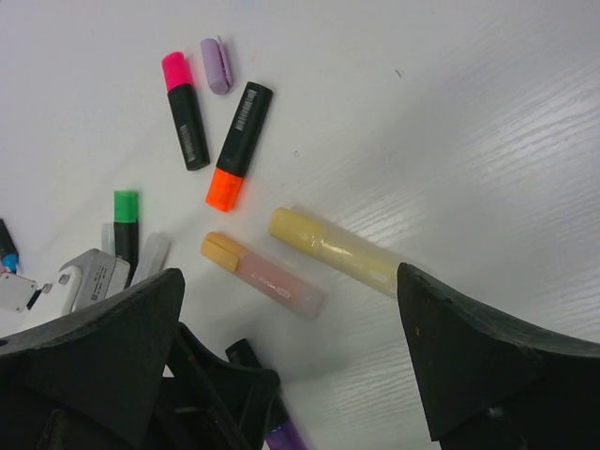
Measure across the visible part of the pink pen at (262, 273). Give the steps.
Physical span ≈ 2.4 cm
Edges: (254, 287), (270, 261)
Span in the image = √((270 - 254)² + (287 - 261)²) = 31 px
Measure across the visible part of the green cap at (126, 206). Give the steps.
Physical span ≈ 3.2 cm
Edges: (126, 190), (126, 222)
Span in the image = 222 - 190 = 32 px
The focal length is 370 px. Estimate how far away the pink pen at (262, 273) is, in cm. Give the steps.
Depth = focal length · physical span / span in the image = 370 · 2.4 / 31 = 28.6 cm
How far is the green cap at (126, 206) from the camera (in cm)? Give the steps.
Depth = focal length · physical span / span in the image = 370 · 3.2 / 32 = 37.0 cm
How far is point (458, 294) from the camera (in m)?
0.11
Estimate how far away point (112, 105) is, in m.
0.40
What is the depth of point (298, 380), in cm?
28.6
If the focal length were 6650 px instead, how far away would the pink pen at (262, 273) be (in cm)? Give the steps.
Depth = focal length · physical span / span in the image = 6650 · 2.4 / 31 = 514.8 cm
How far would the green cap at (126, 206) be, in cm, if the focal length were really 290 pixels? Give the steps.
Depth = focal length · physical span / span in the image = 290 · 3.2 / 32 = 29.0 cm
